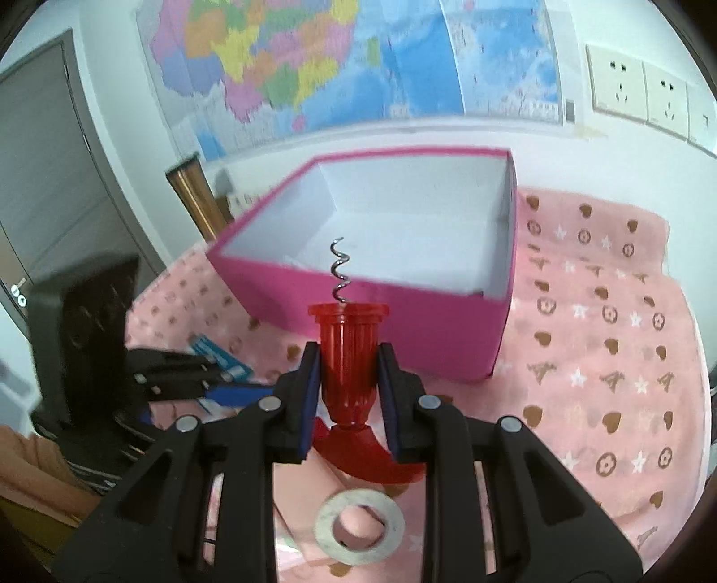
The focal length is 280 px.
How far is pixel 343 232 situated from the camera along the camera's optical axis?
417mm

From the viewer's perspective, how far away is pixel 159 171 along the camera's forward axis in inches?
31.68

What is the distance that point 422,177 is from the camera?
1.132 ft

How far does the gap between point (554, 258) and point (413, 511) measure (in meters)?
0.307

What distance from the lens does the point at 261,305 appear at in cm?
28.8

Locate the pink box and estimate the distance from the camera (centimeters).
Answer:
(403,323), 18.4 centimeters

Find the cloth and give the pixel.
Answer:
(605,350)

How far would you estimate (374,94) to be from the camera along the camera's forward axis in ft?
1.057

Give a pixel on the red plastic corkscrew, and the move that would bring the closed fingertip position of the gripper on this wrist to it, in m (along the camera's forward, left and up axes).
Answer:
[348, 359], offset (-0.021, 0.001, 0.005)

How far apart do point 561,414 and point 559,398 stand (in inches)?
0.55

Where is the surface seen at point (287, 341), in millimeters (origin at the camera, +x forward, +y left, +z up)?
(293, 66, -66)

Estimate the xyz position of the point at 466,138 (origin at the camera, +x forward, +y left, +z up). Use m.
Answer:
(0.305, -0.157, 0.190)

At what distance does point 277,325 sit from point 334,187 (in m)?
0.246

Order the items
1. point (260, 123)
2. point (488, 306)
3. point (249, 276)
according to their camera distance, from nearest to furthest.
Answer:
point (488, 306) → point (249, 276) → point (260, 123)

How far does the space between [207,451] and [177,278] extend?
523 mm

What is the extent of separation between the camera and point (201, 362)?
0.563 ft

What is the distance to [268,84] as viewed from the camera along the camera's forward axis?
380 mm

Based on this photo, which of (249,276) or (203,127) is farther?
(203,127)

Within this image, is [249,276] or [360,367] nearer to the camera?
[360,367]

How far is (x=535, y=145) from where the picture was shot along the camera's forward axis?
256mm
